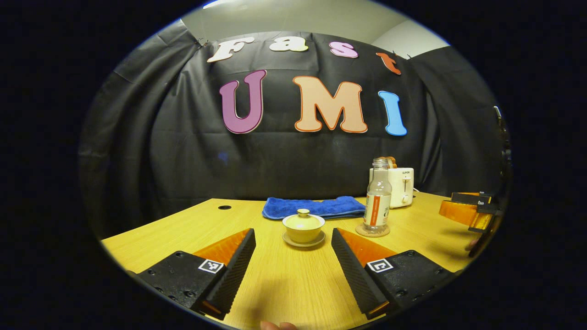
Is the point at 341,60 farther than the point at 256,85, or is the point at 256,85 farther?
the point at 341,60

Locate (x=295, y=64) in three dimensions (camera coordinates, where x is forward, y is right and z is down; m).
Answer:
(0.560, 0.011, -0.585)

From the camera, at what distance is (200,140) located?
59.7 cm

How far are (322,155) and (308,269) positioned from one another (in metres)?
0.499

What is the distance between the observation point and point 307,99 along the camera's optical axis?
1.801 ft

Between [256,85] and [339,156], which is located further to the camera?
[339,156]

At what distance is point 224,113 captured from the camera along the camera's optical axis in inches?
23.35

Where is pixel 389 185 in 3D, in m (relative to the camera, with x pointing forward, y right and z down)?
(0.269, 0.210, 0.043)

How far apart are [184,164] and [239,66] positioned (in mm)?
630

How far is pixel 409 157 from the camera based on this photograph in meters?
0.590

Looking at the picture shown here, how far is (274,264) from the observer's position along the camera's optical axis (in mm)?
196

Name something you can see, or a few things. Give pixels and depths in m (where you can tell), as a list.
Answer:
- pale yellow teacup [303, 228]: 0.246 m
- wooden table [284, 279]: 0.156 m
- folded blue cloth [314, 207]: 0.429 m
- round cork coaster [372, 230]: 0.276 m
- uncapped clear water bottle [378, 196]

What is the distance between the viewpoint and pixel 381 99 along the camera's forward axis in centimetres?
57.7

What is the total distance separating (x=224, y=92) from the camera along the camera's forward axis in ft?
1.843

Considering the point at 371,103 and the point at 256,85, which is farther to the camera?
the point at 371,103

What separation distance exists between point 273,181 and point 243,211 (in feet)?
0.694

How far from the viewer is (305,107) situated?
1.812 ft

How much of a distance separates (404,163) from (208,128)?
990mm
